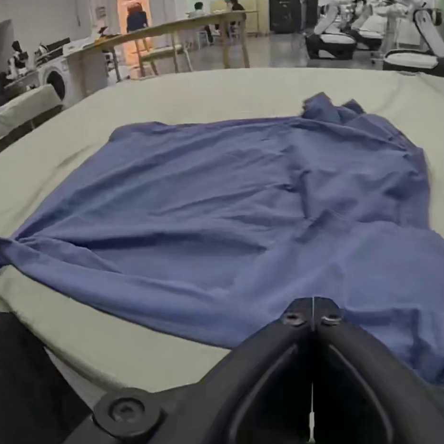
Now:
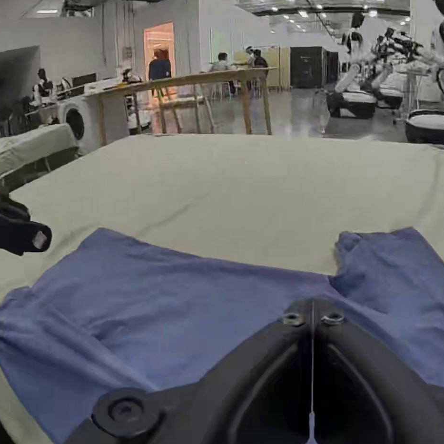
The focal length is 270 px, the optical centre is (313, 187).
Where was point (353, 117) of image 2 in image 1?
[332, 58]
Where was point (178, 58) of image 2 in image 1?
[153, 11]
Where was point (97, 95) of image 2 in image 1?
[76, 54]
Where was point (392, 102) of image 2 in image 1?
[371, 43]
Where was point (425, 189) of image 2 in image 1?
[384, 99]
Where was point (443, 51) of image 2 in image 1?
out of view
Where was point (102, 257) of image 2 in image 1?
[103, 163]
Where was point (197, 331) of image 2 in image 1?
[184, 191]
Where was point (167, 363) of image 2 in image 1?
[159, 213]
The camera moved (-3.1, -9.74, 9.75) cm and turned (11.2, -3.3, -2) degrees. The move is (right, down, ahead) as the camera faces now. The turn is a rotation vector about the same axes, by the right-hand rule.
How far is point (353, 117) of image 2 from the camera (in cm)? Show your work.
Same point in image 1: (332, 58)
Lens distortion: too large to triangulate
Depth by eye ≈ 382.4 cm
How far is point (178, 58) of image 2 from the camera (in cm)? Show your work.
Same point in image 1: (153, 11)
Lens distortion: too large to triangulate
Depth by eye ≈ 624.4 cm
